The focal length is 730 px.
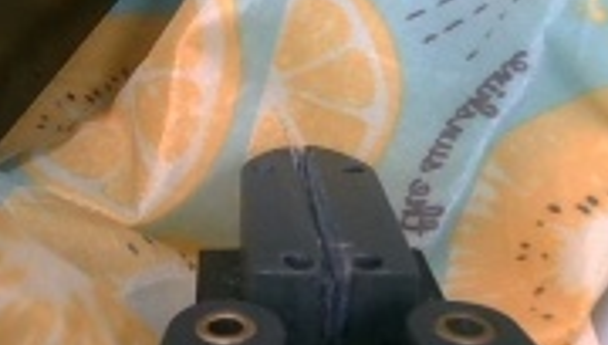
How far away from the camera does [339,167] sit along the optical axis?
99 millimetres

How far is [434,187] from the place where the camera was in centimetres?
10.5

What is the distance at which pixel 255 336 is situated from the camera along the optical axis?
70 mm

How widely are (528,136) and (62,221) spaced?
6.6 cm

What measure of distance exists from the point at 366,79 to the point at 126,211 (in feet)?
0.128

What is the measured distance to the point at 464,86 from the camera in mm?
107

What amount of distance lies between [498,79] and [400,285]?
42mm

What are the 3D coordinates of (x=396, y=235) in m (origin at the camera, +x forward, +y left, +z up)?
(0.085, -0.010, -0.007)

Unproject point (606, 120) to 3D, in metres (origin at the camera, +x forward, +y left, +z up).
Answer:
(0.105, -0.041, 0.007)

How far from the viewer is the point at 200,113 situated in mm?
105

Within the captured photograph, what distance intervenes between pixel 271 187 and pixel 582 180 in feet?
0.142

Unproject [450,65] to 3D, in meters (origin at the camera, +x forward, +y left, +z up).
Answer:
(0.107, -0.021, 0.015)

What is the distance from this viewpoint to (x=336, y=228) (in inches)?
3.37

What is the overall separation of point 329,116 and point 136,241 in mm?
33

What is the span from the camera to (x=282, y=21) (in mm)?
106

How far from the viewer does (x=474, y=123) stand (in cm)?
10.6

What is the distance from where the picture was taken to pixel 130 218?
0.336 ft
